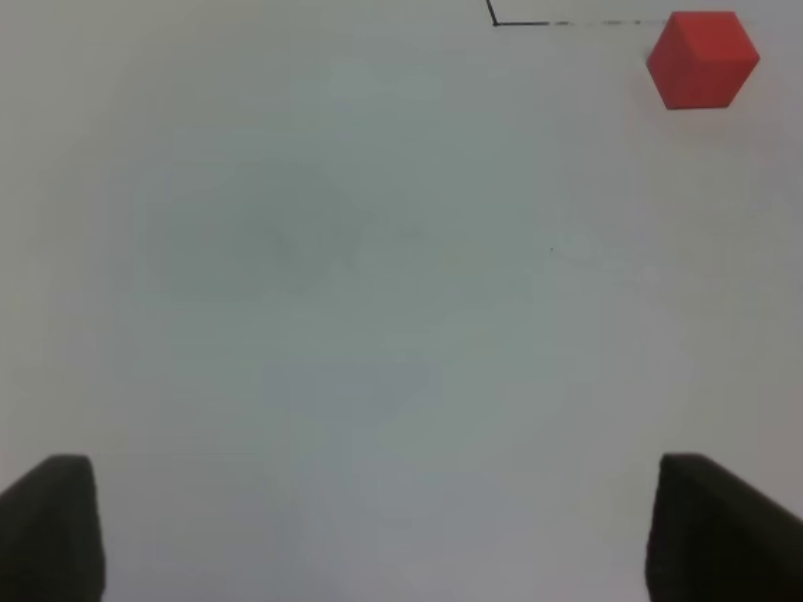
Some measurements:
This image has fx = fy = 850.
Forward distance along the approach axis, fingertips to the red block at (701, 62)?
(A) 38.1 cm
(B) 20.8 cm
A
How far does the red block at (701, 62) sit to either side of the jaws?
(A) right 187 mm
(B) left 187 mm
A
